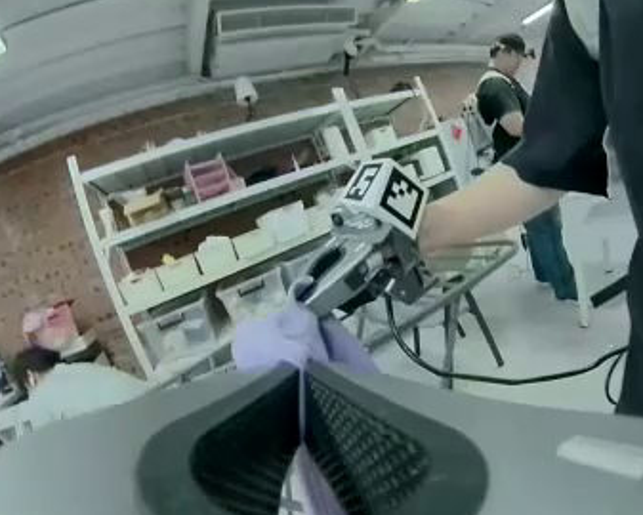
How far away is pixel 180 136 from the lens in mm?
2150

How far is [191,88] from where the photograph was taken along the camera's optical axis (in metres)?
2.063

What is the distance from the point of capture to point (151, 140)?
204.9cm

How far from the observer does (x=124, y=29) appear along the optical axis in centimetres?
138.9

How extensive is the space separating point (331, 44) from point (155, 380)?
306.0cm

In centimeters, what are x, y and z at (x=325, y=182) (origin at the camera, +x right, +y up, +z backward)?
(4.2, 71.9, -268.9)

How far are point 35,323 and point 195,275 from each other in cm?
109.7

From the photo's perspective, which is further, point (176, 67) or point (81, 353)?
point (176, 67)

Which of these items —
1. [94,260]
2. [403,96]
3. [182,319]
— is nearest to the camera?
[182,319]

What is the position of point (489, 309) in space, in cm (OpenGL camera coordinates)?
(124.3, -40.8, -201.3)

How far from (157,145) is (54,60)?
3.508 feet

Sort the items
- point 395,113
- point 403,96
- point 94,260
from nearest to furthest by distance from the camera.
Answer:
point 94,260
point 403,96
point 395,113

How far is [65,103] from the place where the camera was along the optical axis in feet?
5.805

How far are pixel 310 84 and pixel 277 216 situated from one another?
1727 mm

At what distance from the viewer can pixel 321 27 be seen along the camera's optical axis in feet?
6.451

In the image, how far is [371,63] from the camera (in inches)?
111.96

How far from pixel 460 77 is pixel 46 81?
16.573 ft

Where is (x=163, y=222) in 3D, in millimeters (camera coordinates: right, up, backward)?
(-946, 197, -1566)

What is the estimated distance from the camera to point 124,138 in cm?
195.1

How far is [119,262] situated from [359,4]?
3209mm

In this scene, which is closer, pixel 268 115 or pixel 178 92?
pixel 178 92

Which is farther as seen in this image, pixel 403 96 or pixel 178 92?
pixel 403 96

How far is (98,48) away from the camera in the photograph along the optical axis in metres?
1.423
